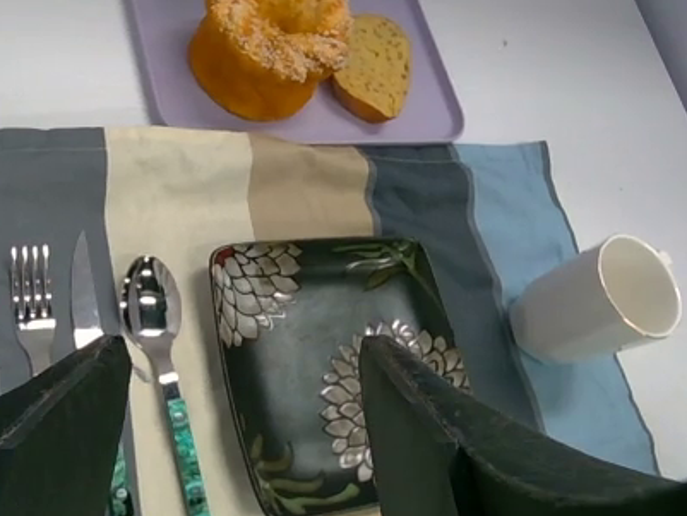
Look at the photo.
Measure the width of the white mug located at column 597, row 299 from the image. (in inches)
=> 3.1 in
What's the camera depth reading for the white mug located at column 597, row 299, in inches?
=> 19.1 in
